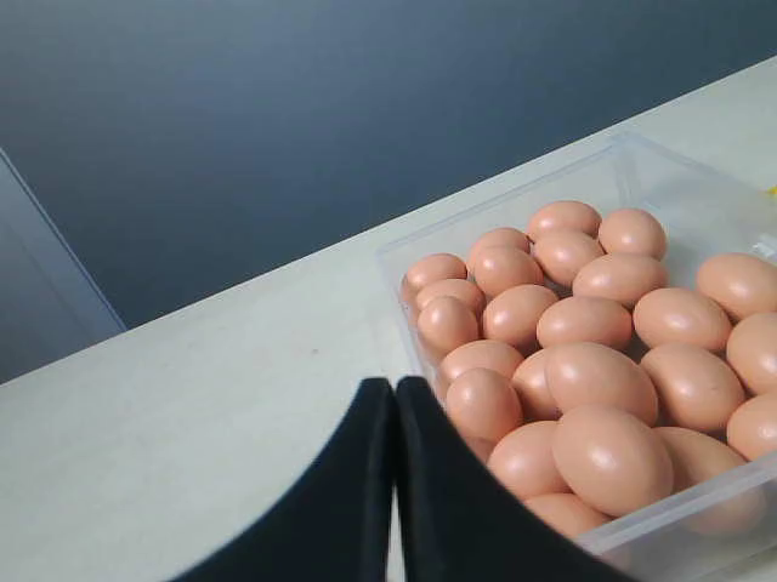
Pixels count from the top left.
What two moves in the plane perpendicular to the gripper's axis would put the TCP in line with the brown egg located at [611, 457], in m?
Go 0.093 m to the right and 0.093 m down.
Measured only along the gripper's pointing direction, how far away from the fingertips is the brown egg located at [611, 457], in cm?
Approximately 10.8 cm.
